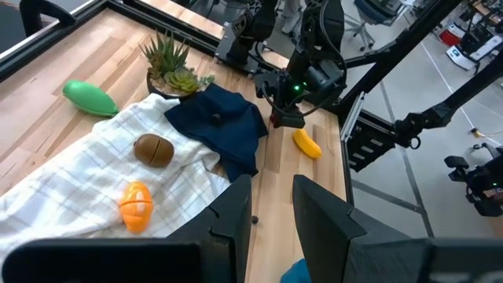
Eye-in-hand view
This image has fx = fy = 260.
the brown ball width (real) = 65 millimeters
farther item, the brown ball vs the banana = the banana
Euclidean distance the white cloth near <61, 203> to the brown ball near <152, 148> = 145 millimeters
